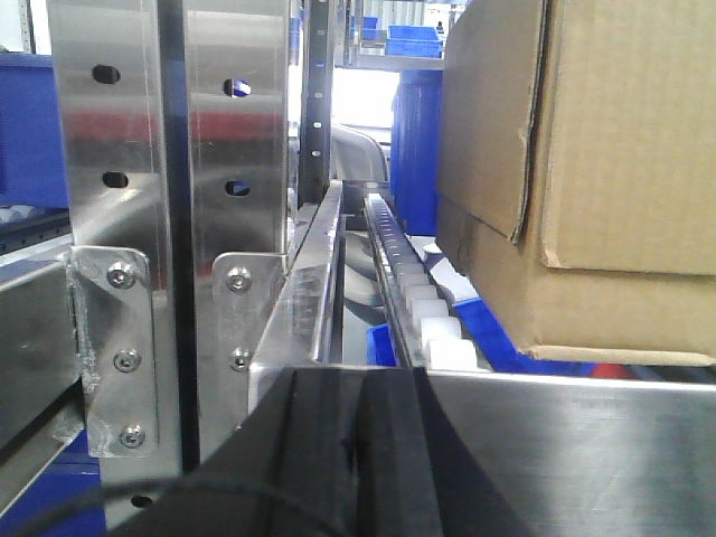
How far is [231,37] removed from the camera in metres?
0.253

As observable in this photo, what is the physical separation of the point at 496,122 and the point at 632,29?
9.6cm

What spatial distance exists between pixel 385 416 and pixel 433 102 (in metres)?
0.561

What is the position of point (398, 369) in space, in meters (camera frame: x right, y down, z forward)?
(0.009, 0.022, 0.097)

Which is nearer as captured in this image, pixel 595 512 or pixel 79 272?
pixel 595 512

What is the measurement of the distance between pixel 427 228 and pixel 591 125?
0.370 meters

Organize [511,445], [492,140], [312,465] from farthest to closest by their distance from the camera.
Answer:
[492,140], [511,445], [312,465]

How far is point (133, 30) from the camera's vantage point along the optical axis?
0.246 m

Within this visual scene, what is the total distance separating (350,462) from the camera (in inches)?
3.26

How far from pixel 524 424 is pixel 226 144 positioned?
18.1 centimetres

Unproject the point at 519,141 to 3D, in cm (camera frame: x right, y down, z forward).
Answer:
(8.6, -5.0, 27.4)

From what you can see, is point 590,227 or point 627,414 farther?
point 590,227

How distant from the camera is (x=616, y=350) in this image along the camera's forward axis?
0.261 meters

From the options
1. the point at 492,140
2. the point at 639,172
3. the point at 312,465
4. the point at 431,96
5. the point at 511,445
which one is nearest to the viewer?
the point at 312,465

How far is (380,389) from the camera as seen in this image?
9.2 centimetres

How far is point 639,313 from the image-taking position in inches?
10.11

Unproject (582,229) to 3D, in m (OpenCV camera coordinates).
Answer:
(0.105, -0.006, 0.246)

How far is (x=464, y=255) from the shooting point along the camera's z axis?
412 millimetres

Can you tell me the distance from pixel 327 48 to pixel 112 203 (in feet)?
1.690

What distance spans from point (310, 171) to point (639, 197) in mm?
520

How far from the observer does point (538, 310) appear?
0.260m

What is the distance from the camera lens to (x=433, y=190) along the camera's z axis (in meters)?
0.590

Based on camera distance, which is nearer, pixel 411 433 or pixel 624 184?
pixel 411 433
